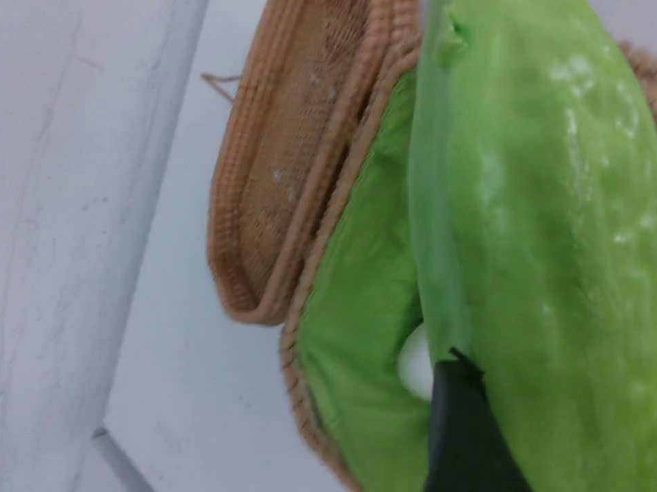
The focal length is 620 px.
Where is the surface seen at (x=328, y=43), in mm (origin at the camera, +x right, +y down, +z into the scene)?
(0, -136, 416)

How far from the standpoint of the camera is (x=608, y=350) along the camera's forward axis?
9.1cm

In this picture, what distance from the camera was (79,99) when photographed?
21.05 inches

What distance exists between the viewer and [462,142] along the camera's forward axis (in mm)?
94

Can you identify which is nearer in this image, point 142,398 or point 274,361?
point 274,361

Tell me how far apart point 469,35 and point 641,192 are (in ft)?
0.117

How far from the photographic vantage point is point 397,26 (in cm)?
33.9

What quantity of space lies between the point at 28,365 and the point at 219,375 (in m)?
0.232

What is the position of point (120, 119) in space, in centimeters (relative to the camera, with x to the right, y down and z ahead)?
(-19.0, -11.5, 57.1)

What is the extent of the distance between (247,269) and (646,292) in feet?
1.350

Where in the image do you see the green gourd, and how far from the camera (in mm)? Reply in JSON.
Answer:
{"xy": [548, 239], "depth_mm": 91}

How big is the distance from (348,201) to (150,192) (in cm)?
38.7

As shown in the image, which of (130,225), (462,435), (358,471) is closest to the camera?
(462,435)

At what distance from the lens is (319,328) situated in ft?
1.165

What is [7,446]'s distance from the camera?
696 millimetres

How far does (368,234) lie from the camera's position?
0.331m

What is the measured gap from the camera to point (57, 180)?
564mm

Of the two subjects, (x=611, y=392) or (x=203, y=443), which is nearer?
(x=611, y=392)
